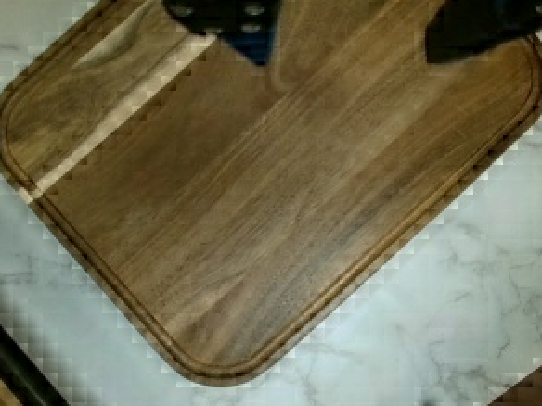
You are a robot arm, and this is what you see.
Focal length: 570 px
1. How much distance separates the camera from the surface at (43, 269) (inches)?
18.1 in
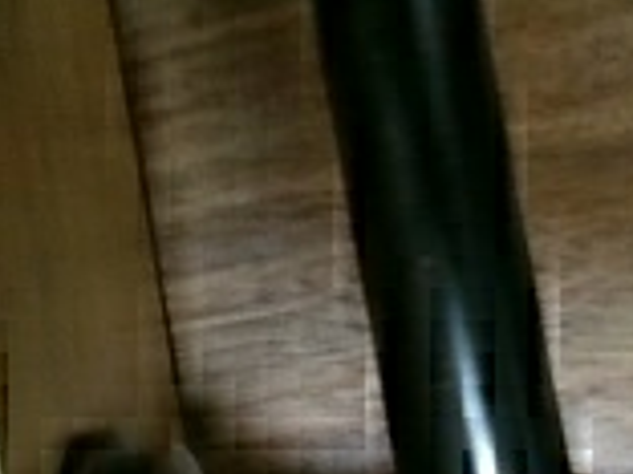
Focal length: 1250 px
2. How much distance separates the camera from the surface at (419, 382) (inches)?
6.3 in
